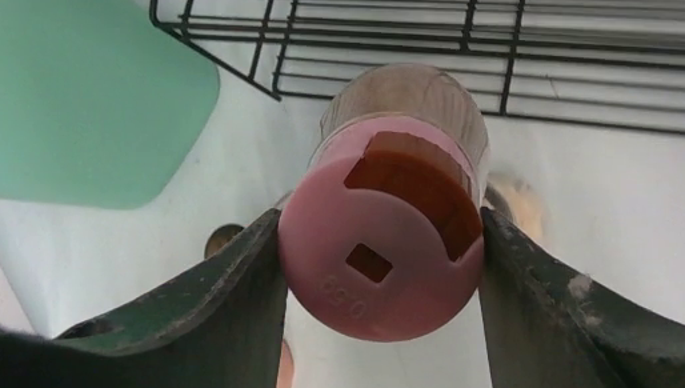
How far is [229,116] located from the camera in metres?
0.562

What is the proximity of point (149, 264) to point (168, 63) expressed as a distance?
0.654 feet

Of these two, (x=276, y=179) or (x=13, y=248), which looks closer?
(x=276, y=179)

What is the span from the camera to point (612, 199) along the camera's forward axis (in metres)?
0.405

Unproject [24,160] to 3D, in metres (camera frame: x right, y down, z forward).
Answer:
(-0.228, -0.025, 0.427)

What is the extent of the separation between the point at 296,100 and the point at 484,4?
0.621 ft

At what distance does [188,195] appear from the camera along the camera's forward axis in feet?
1.861

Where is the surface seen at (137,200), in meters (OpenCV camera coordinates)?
(-0.194, 0.005, 0.563)

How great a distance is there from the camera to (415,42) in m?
0.488

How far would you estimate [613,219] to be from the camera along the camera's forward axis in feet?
1.322

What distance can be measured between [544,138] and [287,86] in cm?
24.1

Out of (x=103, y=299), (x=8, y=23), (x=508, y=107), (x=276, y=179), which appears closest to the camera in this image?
(x=8, y=23)

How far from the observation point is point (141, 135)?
1.642ft

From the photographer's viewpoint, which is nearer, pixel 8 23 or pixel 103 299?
pixel 8 23

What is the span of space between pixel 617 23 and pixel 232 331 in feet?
1.402

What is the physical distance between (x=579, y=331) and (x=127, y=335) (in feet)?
0.183

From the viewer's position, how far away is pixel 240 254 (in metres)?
0.111

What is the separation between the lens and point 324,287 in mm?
128

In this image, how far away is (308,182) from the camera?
0.124 metres

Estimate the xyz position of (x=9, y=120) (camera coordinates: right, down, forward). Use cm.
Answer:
(-22.2, -5.0, 39.5)

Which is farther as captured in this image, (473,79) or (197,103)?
(197,103)

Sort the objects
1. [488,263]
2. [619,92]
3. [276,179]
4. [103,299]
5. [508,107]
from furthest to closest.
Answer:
[103,299], [276,179], [508,107], [619,92], [488,263]

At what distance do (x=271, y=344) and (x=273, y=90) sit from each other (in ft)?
1.445
